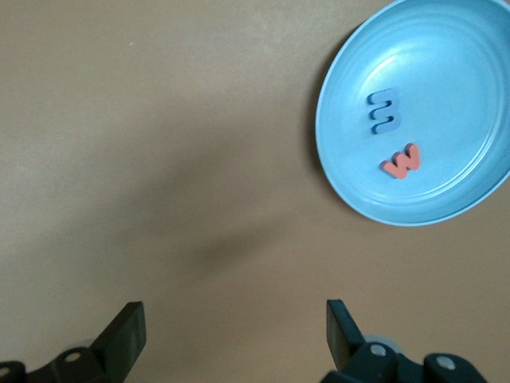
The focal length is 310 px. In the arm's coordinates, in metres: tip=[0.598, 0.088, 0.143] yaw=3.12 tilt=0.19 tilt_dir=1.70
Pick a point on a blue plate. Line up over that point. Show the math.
Blue plate: at (445, 199)
Where the gripper would land: (239, 209)
Gap right in the image ≈ 0.199 m
Gap up in the image ≈ 0.009 m
Image right, in the arm's axes = (cos(yaw), sin(yaw)) = (cos(3.12), sin(3.12)) = (-1.000, 0.022)
Image up, in the arm's axes = (-sin(yaw), cos(yaw)) = (-0.022, -1.000)
Move = gap right × image right + gap up × image up = 0.199 × (-1.000, 0.022) + 0.009 × (-0.022, -1.000) = (-0.199, -0.005) m
Target = tip + move = (0.598, 0.088) + (-0.199, -0.005) = (0.399, 0.083) m
Length of the move = √((-0.199)² + (-0.005)²) = 0.199 m
Lined up before moving (within 0.02 m)? 0.199 ≥ 0.02, so no
